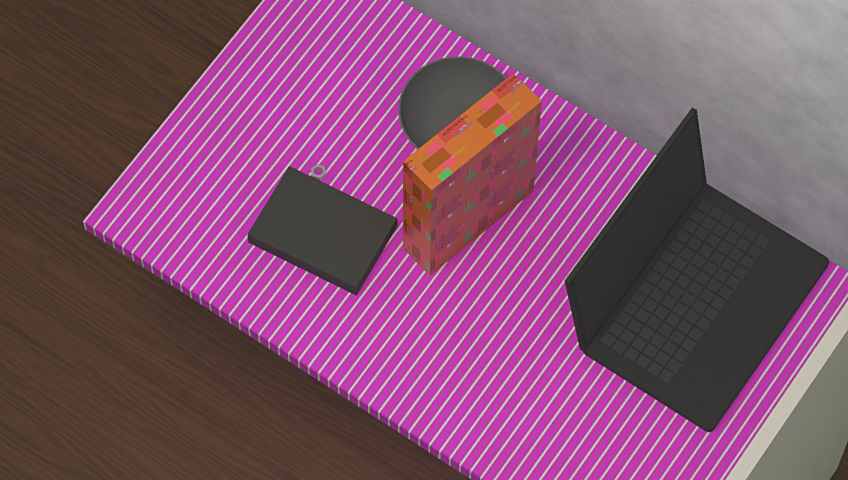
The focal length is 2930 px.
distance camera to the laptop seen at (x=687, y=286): 4.1 m
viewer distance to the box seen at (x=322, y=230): 4.1 m
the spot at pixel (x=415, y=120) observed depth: 4.2 m
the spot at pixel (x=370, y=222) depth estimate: 4.1 m
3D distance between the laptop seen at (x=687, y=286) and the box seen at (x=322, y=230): 0.5 m
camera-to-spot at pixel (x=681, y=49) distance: 4.2 m
